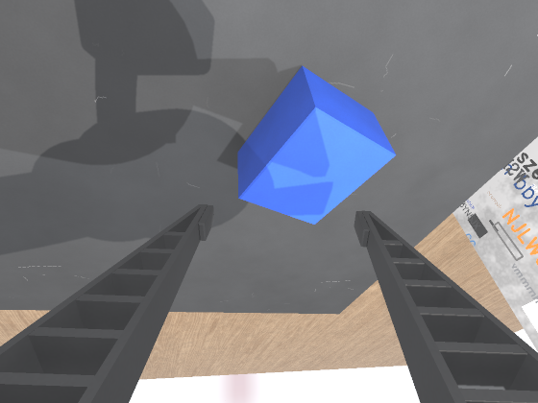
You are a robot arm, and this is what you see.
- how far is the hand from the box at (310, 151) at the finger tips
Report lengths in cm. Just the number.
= 3.4
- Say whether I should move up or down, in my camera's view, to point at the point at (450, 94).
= up
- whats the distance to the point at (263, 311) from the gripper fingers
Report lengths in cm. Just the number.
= 28.2
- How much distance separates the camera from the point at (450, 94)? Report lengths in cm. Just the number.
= 17.4
